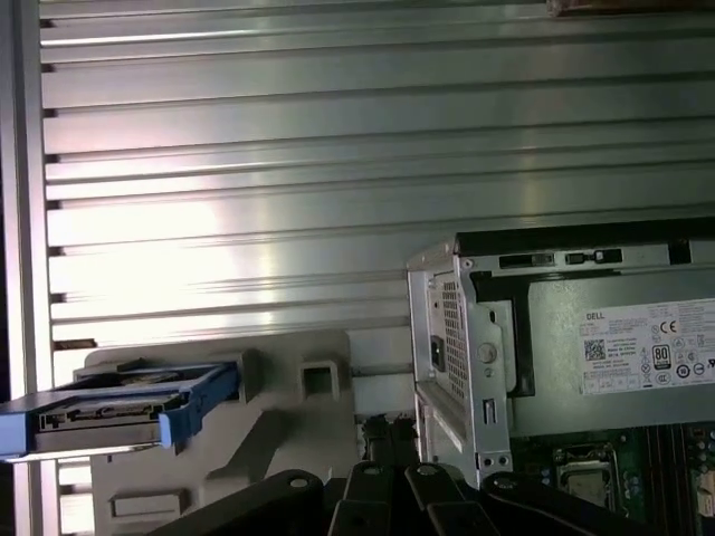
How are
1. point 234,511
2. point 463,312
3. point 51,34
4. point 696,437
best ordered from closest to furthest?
point 234,511 < point 463,312 < point 696,437 < point 51,34

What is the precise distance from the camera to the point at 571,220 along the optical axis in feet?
1.252

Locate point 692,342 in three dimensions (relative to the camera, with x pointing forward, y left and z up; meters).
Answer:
(0.220, -0.169, -0.035)

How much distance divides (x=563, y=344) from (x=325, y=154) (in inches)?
9.79

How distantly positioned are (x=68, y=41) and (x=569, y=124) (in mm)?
443

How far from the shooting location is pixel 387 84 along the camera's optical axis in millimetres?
384

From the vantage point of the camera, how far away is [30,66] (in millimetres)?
376

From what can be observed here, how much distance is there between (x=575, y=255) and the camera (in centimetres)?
21.0

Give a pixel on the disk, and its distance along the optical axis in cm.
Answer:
(112, 411), 21.7 cm

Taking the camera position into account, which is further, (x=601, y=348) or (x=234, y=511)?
(x=601, y=348)

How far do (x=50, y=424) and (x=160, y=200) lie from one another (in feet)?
0.695

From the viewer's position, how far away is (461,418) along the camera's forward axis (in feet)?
0.832

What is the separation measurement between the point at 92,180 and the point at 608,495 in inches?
19.71

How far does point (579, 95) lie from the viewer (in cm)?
38.7

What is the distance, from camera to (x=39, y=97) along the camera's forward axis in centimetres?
37.5

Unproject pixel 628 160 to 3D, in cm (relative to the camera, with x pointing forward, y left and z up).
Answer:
(38.6, -23.9, 10.0)

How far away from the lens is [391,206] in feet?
1.244

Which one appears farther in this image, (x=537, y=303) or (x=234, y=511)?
(x=537, y=303)
